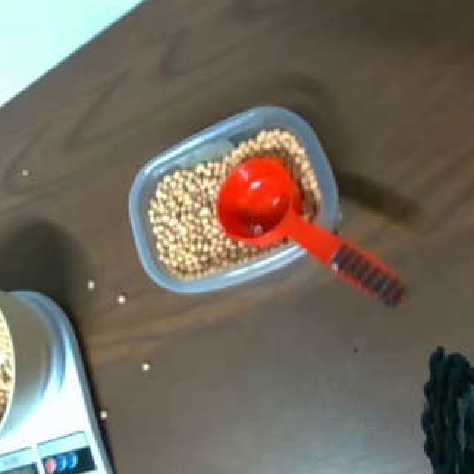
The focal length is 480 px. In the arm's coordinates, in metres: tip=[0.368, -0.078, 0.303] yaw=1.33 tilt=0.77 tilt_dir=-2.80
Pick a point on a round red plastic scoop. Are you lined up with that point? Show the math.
Round red plastic scoop: at (260, 217)
Going straight down, the gripper lands at: (365, 358)
Offset right in the picture ≈ -0.064 m
Offset up in the picture ≈ 0.107 m
Picture right, in the arm's axes = (cos(yaw), sin(yaw)) = (cos(1.33), sin(1.33)) = (0.238, 0.971)
Picture up, in the arm's axes = (-sin(yaw), cos(yaw)) = (-0.971, 0.238)
Move = offset right · picture right + offset up · picture up = -0.064 · (0.238, 0.971) + 0.107 · (-0.971, 0.238) = (-0.119, -0.037) m
Target = tip + move = (0.368, -0.078) + (-0.119, -0.037) = (0.249, -0.115) m
Distance to move = √((-0.119)² + (-0.037)²) = 0.125 m
Lined up (within 0.02 m)? 0.125 ≥ 0.02, so no
